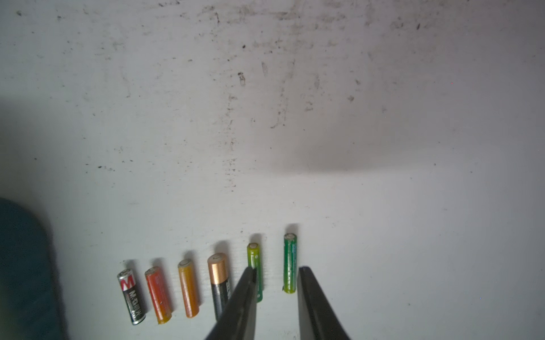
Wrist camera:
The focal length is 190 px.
Question: How much does the wrist need to advance for the fingertips to be even with the orange battery @ (154,274)? Say it as you would aloud.
Answer: Four centimetres

Question: fingers to the green battery @ (290,237) how far
Say it as you would aloud.
Answer: Five centimetres

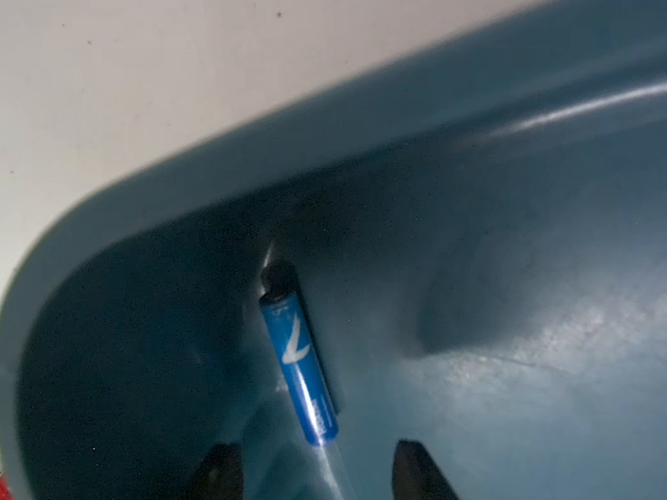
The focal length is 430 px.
Question: How much does the wrist need to advance for the fingertips to be even with the blue battery @ (277,304)? Say it as you would aloud.
Answer: Three centimetres

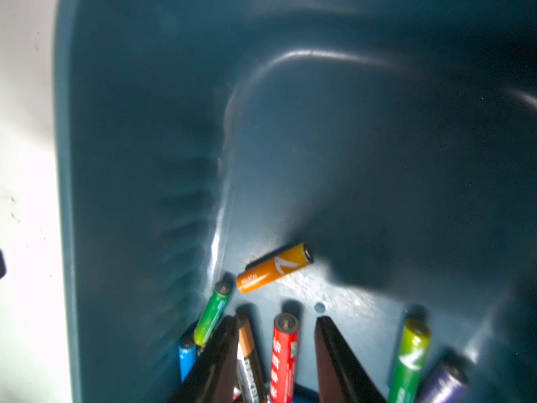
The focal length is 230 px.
Question: How much does the wrist need to advance for the fingertips to be even with the orange battery @ (294,258)? Say it as you would aloud.
Answer: Two centimetres

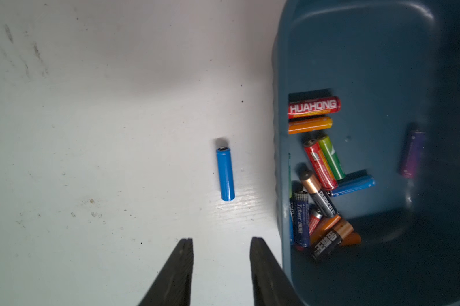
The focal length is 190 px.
Question: How much does the wrist need to advance for the fingertips to be even with the blue cylindrical battery @ (223,151)? Say it as you would aloud.
Answer: Nine centimetres

